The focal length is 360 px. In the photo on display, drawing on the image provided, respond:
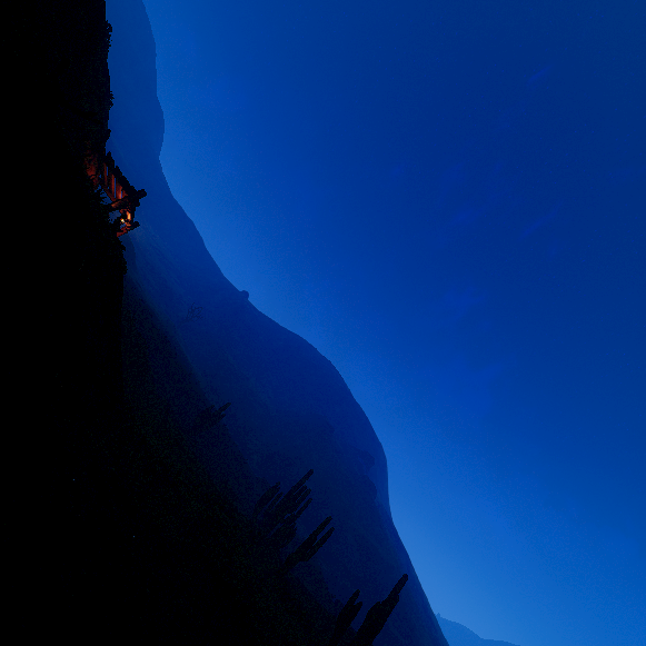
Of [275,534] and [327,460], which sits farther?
[327,460]

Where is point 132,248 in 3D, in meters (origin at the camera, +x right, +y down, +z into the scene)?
(-31.94, -12.45, 59.12)

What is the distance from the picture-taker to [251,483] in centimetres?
3890

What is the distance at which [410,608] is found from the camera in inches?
2181

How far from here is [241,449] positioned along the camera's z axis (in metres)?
52.6

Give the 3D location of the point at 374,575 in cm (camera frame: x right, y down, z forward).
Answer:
(705, 3489, 4950)

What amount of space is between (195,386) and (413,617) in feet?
156

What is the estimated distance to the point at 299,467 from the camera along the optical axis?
59421mm

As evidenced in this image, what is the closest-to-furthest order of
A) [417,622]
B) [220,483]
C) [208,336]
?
[220,483], [417,622], [208,336]

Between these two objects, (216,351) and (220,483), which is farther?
(216,351)

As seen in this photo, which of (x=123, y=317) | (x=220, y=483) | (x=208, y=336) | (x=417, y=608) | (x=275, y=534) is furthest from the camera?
(x=208, y=336)

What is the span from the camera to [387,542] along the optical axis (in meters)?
63.4

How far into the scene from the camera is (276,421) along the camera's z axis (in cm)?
6849

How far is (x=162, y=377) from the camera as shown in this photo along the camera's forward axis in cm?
3266

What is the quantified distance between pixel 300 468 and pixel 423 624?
31.7 meters

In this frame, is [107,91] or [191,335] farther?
[191,335]

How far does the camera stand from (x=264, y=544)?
21.9 meters

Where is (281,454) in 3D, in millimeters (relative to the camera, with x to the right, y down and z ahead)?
(-6954, 22192, 60074)

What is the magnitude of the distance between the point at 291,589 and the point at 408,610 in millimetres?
47214

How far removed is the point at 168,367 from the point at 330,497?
38052mm

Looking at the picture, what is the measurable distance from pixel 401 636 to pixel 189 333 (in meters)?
59.6

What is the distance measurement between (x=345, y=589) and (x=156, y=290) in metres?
61.3

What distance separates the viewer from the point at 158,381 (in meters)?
31.4
